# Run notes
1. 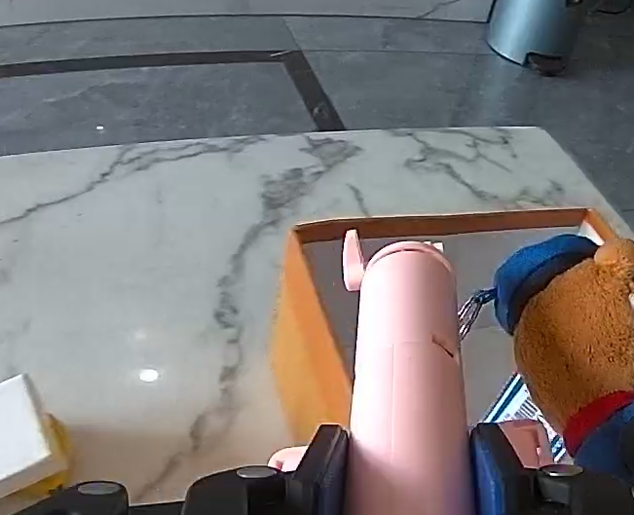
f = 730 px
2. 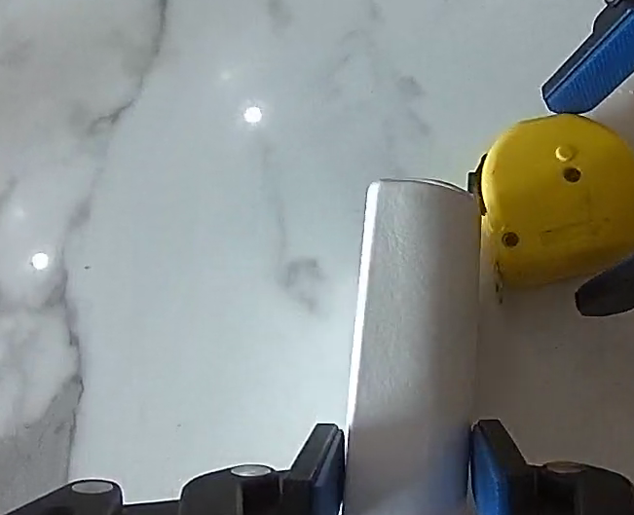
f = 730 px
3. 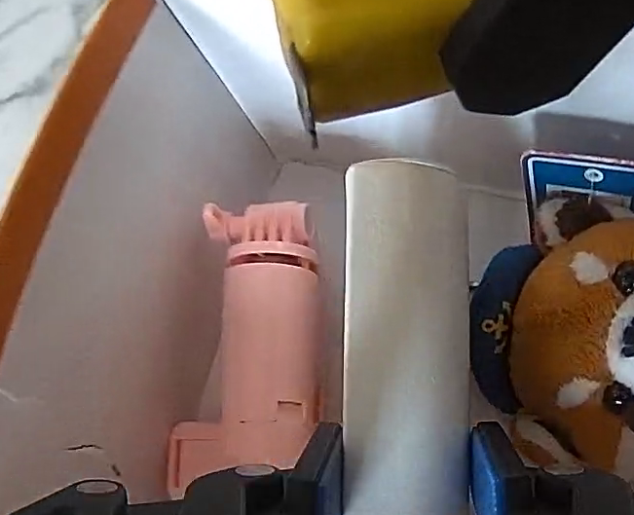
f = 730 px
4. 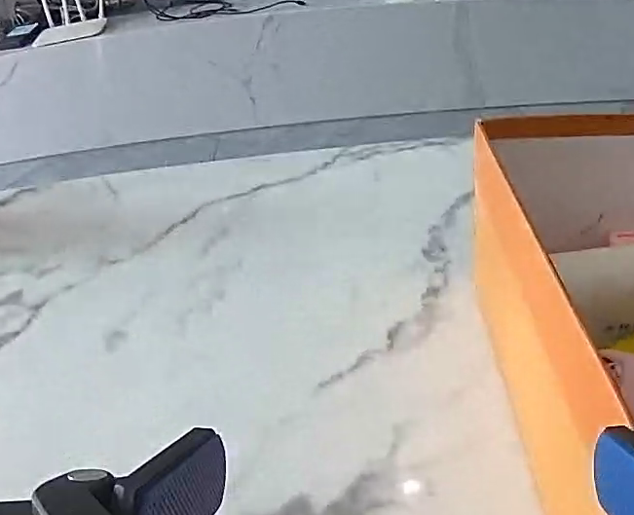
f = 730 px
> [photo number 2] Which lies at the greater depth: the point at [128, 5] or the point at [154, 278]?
The point at [128, 5].
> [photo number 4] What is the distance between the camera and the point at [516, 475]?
Roughly 34.5cm.
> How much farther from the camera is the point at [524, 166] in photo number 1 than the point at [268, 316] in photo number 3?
50.5cm.
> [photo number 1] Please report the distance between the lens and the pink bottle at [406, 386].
Roughly 14.3cm.
